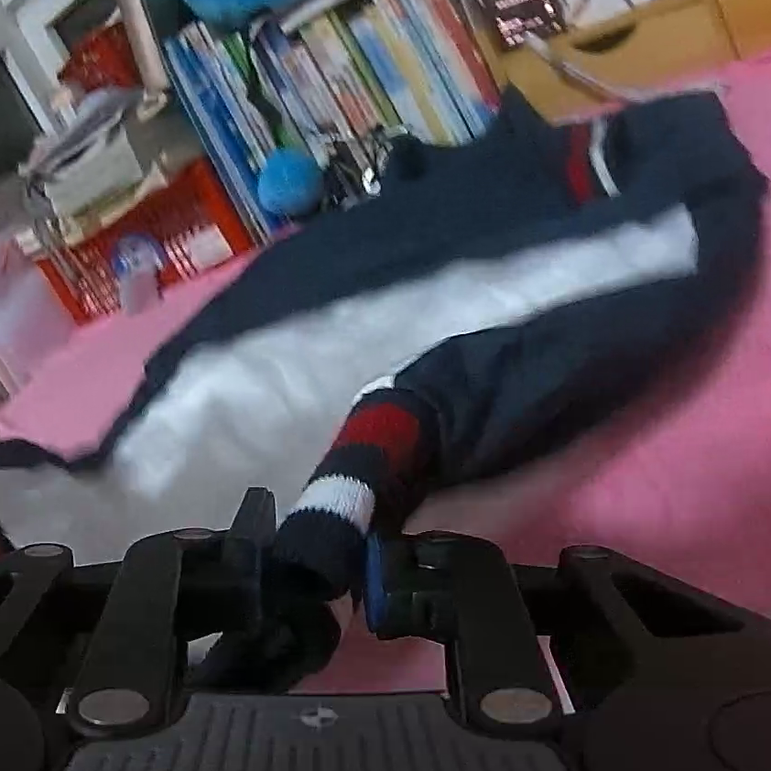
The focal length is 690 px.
Q: Looking at the gripper camera image, is the blue plush ball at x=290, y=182 wider than 10 centimetres?
A: nope
Q: The red crate at x=193, y=202 needs to end up where the blue plush ball at x=290, y=182 is; how far left/right, up/down and forward/back should it go by the camera's axes?
A: right: 12.5 centimetres, up: 0.3 centimetres and back: 8.9 centimetres
